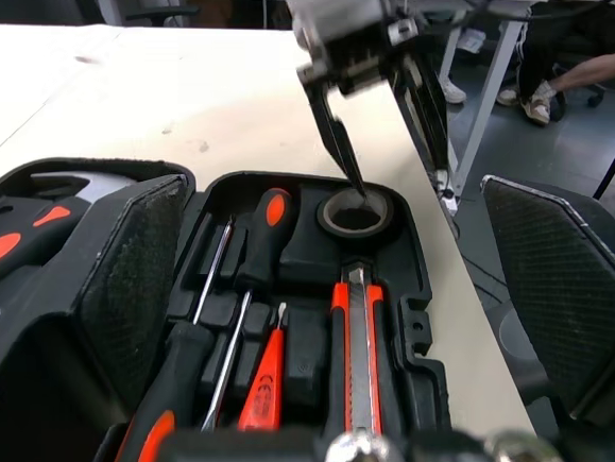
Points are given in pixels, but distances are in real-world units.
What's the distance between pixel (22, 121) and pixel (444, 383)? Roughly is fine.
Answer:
They're about 45 centimeters apart.
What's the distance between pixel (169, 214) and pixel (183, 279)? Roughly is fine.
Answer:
They're about 14 centimeters apart.
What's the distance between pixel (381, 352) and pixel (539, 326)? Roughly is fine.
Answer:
They're about 12 centimeters apart.
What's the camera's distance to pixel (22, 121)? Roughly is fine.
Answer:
Roughly 41 centimeters.
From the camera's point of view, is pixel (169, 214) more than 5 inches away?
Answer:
no
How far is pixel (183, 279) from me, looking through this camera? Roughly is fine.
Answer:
I'd estimate 22 centimeters.
